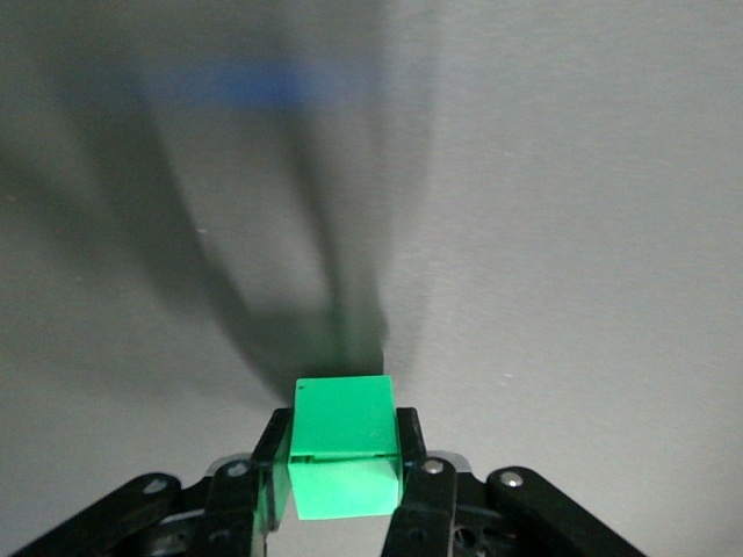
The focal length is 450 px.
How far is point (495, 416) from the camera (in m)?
0.194
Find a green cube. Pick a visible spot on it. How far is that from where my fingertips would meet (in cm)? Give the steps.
Where the fingertips would meet: pixel (346, 453), depth: about 16.4 cm
Green cube: pixel (344, 455), depth: about 13.6 cm
Ahead = object depth - fingertip depth = 13.6 - 16.4 = -2.8 cm
Right of the fingertips: about 0.1 cm
Down from the fingertips: about -1.0 cm
Distance = sqrt(ahead^2 + right^2 + down^2) = sqrt((-2.8)^2 + 0.1^2 + (-1.0)^2) = 3.0 cm
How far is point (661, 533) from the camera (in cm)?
28.8
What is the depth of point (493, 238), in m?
0.140
